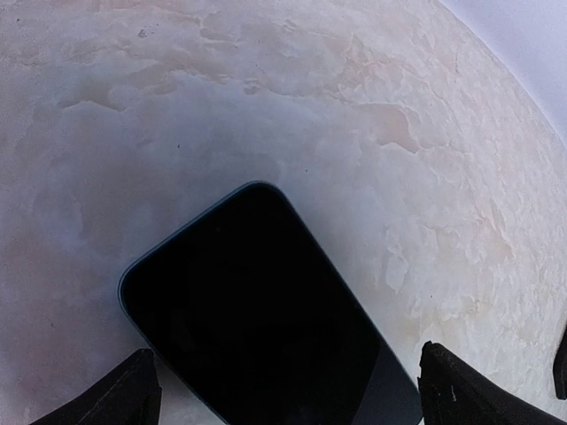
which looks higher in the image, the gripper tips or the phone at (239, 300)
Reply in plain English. The phone at (239, 300) is higher in the image.
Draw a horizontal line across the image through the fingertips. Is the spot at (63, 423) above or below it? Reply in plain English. In the image, the spot at (63, 423) is below the fingertips.
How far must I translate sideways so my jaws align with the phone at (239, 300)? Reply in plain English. It comes to 17 millimeters to the left.
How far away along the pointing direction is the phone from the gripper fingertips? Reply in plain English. Roughly 21 millimeters ahead of the tips.
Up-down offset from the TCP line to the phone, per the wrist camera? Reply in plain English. Shift 11 millimeters up to line up.
